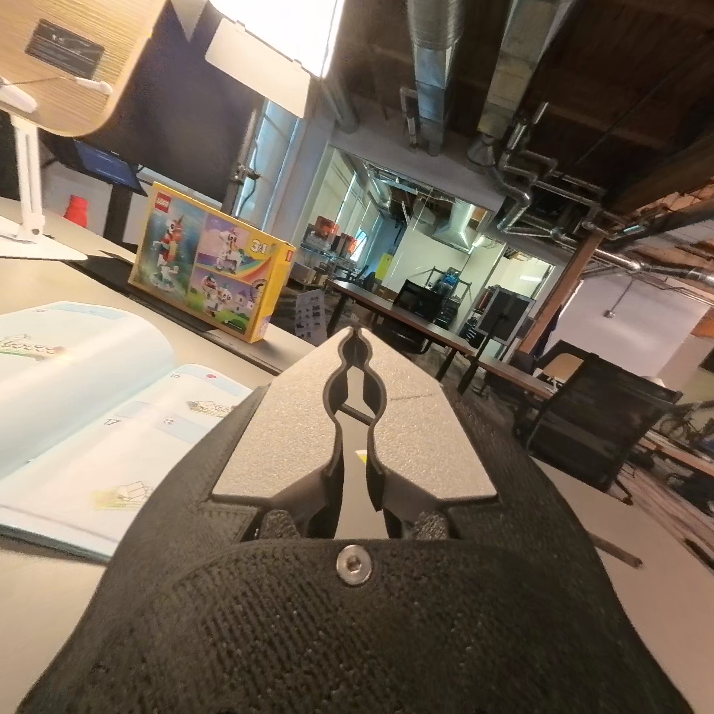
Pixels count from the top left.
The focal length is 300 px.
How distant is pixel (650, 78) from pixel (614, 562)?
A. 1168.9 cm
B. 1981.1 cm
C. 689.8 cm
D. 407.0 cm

D

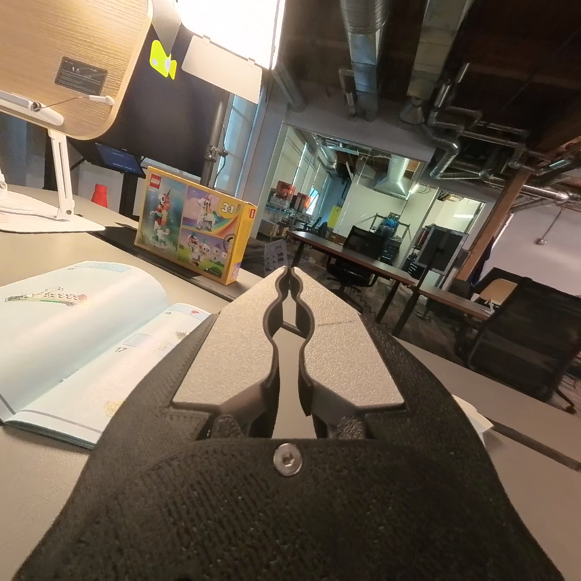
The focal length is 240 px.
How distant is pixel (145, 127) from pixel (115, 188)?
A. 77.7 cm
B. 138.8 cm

B

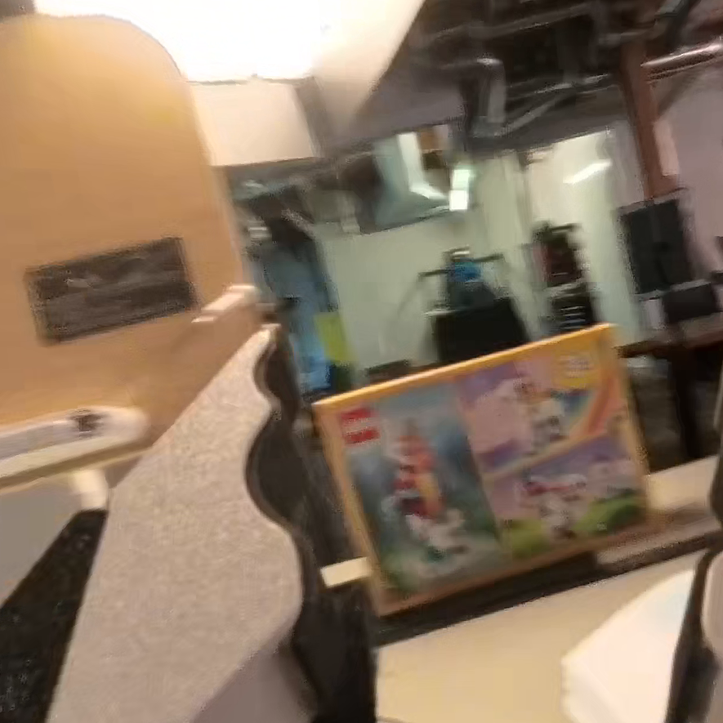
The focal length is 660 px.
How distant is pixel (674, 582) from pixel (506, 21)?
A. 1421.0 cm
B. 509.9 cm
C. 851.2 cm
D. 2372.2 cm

B

